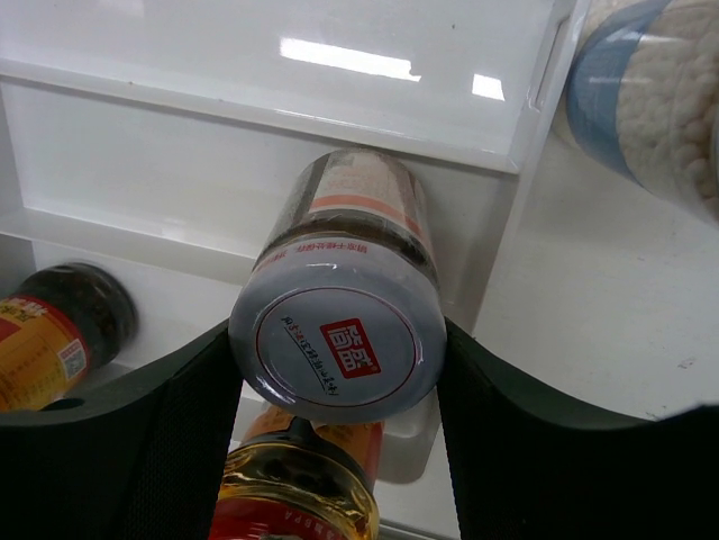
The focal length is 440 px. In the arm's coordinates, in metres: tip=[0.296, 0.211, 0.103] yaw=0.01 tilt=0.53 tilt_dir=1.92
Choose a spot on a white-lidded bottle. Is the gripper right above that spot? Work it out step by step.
White-lidded bottle: at (338, 336)
Where the gripper would land: (341, 325)
Offset right in the image ≈ 0.006 m
Offset up in the image ≈ 0.013 m (as if seen from straight overhead; perspective puts the point's pixel below the landing spot)
Image right, in the arm's axes = (cos(yaw), sin(yaw)) = (cos(0.01), sin(0.01)) = (1.000, 0.010)
Image up, in the arm's axes = (-sin(yaw), cos(yaw)) = (-0.010, 1.000)
Move = offset right × image right + offset up × image up = 0.006 × (1.000, 0.010) + 0.013 × (-0.010, 1.000) = (0.006, 0.013) m
Goal = tip + move = (0.296, 0.211) + (0.006, 0.013) = (0.302, 0.224) m
Distance to move = √(0.006² + 0.013²) = 0.014 m
Lined up (within 0.02 m)? 0.014 < 0.02, so yes
